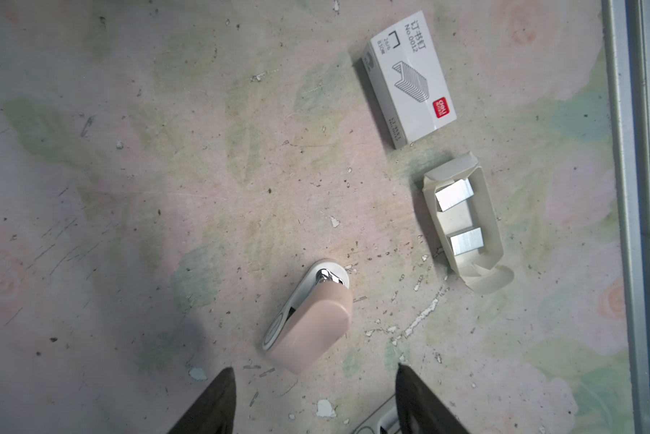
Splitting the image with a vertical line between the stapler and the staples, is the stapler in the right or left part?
left
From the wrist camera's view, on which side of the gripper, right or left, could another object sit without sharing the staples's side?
left
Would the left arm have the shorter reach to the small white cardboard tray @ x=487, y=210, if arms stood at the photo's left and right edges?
no
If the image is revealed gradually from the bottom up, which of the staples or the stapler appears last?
the staples
